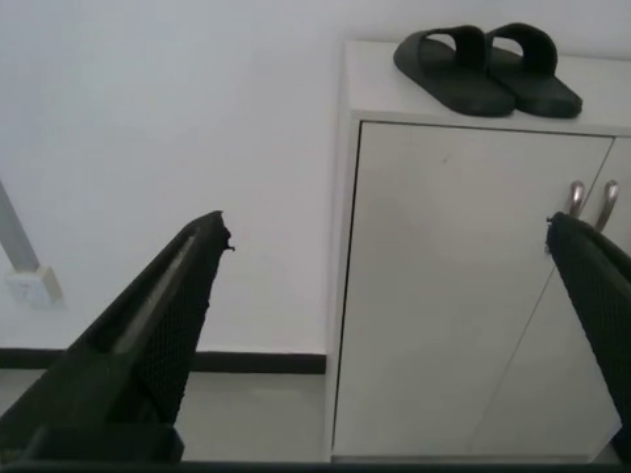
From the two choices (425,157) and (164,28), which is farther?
(164,28)

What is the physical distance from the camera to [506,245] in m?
0.430

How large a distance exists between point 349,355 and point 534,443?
0.444 meters

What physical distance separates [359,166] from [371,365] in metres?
0.295

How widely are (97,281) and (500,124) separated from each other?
0.724m

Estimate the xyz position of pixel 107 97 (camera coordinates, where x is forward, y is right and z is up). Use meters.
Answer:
(0.616, -0.289, 0.193)

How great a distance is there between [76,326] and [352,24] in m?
0.744

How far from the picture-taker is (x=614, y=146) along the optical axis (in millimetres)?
367

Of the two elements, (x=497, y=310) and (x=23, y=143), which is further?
(x=23, y=143)

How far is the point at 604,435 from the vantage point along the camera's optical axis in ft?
2.229

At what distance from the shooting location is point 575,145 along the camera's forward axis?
36.7cm

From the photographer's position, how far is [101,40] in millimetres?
576

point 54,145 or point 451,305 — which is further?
point 54,145

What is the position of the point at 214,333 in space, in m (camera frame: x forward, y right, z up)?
(0.863, -0.199, -0.192)

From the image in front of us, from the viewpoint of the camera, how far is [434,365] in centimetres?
55.5

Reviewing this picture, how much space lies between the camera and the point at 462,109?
350 mm

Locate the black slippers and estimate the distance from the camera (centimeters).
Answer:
(488,68), 42.1 centimeters

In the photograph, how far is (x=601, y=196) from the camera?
1.299 ft
